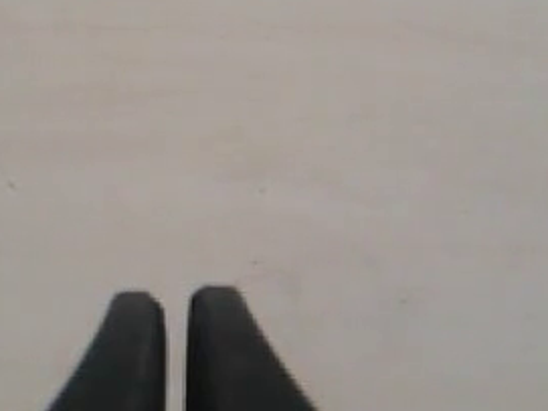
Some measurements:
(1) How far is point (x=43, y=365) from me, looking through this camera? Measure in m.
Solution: 0.318 metres
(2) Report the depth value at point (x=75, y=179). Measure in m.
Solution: 0.382 metres
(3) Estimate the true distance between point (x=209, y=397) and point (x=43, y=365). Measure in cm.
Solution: 23.8 centimetres
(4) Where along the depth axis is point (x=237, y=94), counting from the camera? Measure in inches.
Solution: 16.6 inches
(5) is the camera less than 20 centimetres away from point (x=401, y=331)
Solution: no
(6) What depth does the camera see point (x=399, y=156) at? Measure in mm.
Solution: 396 millimetres
